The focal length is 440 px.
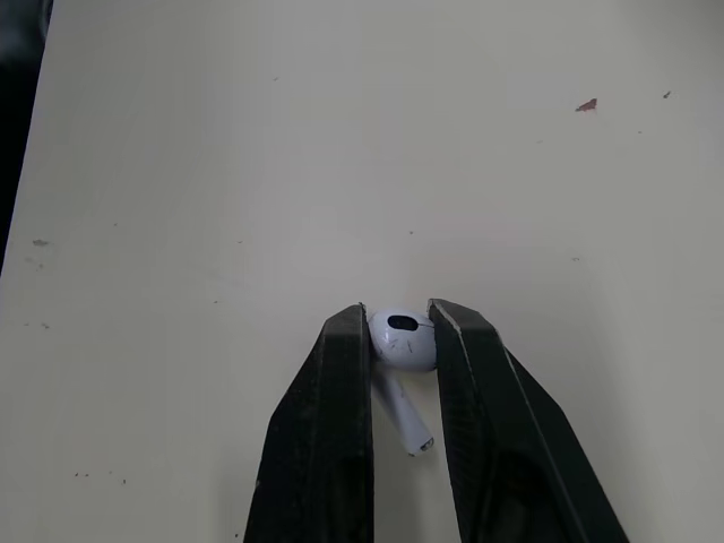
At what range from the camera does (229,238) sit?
0.121 m

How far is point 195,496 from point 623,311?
11.2 cm

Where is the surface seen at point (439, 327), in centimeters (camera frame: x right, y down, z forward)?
(1.5, 1.1, 8.8)

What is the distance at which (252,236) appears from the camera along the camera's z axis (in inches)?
4.75

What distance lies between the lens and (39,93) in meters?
0.149

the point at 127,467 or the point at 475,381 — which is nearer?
the point at 475,381

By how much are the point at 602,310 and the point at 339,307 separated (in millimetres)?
66

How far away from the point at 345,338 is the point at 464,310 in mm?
26

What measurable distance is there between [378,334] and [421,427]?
0.021m

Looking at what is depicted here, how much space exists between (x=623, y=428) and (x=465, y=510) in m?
0.054

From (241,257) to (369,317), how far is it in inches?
1.52

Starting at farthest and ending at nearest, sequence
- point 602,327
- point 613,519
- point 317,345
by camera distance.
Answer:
point 602,327 → point 317,345 → point 613,519

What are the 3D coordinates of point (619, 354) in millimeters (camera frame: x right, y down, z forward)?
(63, 20, 108)

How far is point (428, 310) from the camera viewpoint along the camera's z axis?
0.104m

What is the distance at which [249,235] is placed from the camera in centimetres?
12.1

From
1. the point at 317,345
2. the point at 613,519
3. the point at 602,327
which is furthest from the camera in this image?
the point at 602,327

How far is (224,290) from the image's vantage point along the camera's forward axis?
0.116 metres

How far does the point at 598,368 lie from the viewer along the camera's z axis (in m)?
0.107

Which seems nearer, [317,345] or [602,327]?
[317,345]

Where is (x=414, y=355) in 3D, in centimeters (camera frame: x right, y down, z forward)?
(1.0, 1.6, 8.9)

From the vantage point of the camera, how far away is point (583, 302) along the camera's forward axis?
0.112 metres

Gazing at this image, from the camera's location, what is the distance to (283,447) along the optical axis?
64 mm

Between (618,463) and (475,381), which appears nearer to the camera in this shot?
(475,381)
